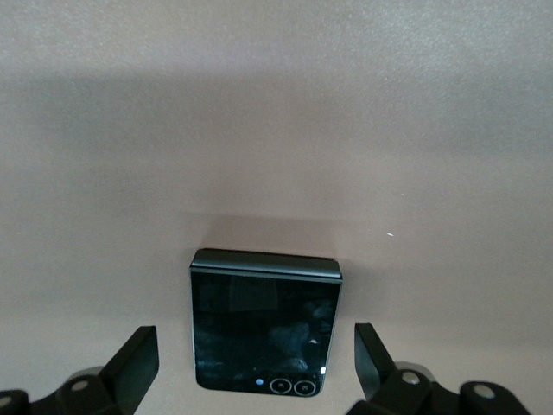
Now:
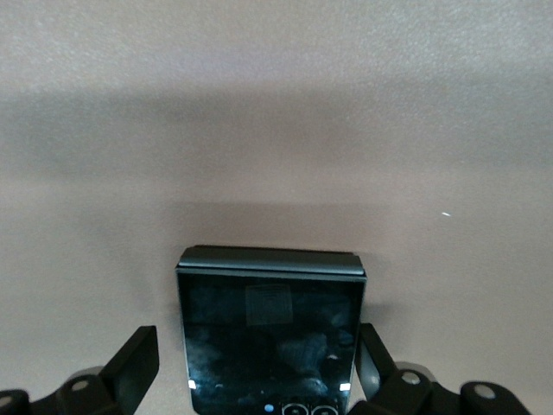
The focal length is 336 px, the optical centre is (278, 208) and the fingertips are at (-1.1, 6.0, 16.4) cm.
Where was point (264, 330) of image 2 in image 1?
[258, 318]
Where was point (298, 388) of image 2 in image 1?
[284, 366]
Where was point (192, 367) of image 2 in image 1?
[197, 347]
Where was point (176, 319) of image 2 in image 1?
[187, 306]
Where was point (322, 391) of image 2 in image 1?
[304, 368]
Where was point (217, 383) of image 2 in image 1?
[218, 361]
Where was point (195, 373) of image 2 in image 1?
[200, 352]
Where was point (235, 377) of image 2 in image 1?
[233, 356]
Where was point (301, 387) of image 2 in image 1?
[287, 365]
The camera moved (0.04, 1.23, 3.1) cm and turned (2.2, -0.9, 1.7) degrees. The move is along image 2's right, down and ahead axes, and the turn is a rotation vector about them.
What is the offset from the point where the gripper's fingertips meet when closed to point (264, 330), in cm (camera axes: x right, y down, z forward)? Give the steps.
Same point in image 1: (258, 318)
Lens distortion: small
Corrected for the turn = (258, 318) rotated by (-2.2, 0.9, -1.7) degrees = (267, 333)
Parallax in x = 267 - 264 = 3 px, too small to triangulate
Estimated depth: about 13.6 cm
Right of the camera = (x - centre x) * depth / focal length = (264 - 278) * 13.6 / 336 = -0.6 cm
Down from the camera = (y - centre y) * depth / focal length = (330 - 208) * 13.6 / 336 = 4.9 cm
From the fingertips = (right, down, depth) - fingertips = (-0.6, 4.9, 13.6) - (-1.1, 6.0, 16.4) = (0.5, -1.1, -2.8) cm
If I closed now, would that point be between the fingertips? maybe
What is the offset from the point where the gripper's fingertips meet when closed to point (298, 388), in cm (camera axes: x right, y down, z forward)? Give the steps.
Same point in image 1: (284, 366)
Lens distortion: small
Corrected for the turn = (284, 366) rotated by (-2.2, 0.9, -1.7) degrees = (294, 382)
Parallax in y = 382 - 388 = -6 px, too small to triangulate
Estimated depth: about 14.5 cm
Right of the camera = (x - centre x) * depth / focal length = (298 - 278) * 14.5 / 336 = 0.9 cm
Down from the camera = (y - centre y) * depth / focal length = (388 - 208) * 14.5 / 336 = 7.8 cm
From the fingertips = (right, down, depth) - fingertips = (0.9, 7.8, 14.5) - (-1.1, 6.0, 16.4) = (2.0, 1.8, -1.9) cm
If I closed now, would that point be between the fingertips? maybe
